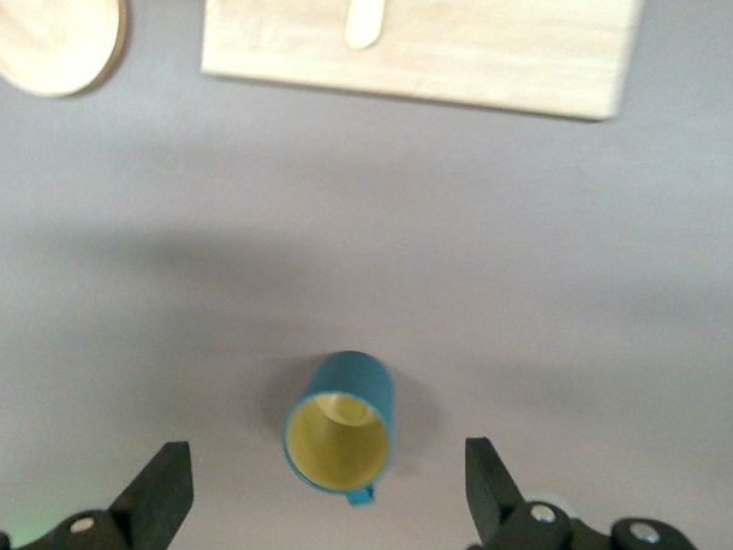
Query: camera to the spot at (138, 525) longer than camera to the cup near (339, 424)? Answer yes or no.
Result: No.
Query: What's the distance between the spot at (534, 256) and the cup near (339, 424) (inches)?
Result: ~8.9 in
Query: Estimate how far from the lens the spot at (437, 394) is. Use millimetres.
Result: The camera is 426 mm from the spot at (437, 394).
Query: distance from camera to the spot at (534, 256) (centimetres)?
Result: 39.5 cm or so.
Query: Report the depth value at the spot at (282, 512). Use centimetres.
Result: Estimated at 46.1 cm.
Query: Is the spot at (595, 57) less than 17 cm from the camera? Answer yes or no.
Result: No.
